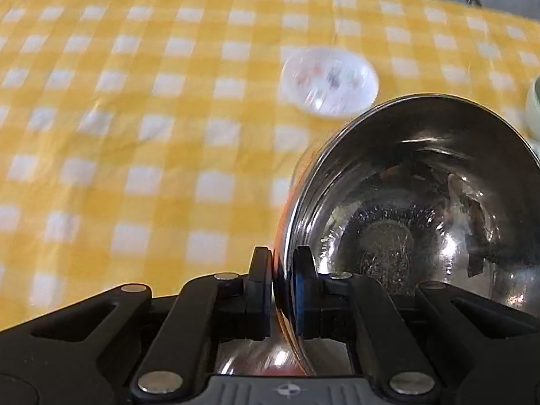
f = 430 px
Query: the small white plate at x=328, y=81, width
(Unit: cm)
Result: My estimate is 9.6 centimeters.
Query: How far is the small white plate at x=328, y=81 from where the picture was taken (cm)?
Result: About 42.8 centimeters from the camera.
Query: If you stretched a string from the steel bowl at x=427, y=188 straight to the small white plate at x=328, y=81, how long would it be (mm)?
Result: roughly 262 millimeters
